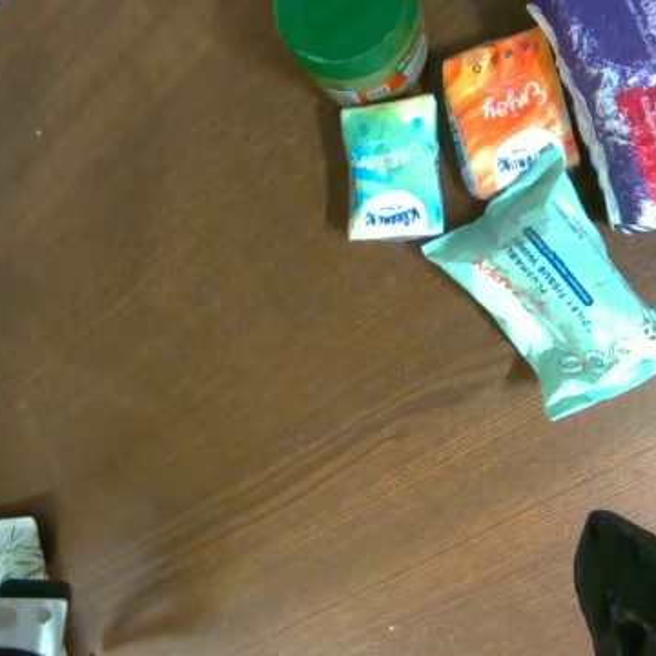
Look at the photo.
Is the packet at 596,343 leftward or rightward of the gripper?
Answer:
Right.
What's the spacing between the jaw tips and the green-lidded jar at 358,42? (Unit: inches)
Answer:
9.6 in.
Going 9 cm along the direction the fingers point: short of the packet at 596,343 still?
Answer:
Yes.
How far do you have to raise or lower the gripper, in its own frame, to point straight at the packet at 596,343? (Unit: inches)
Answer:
Down: 2.3 in.
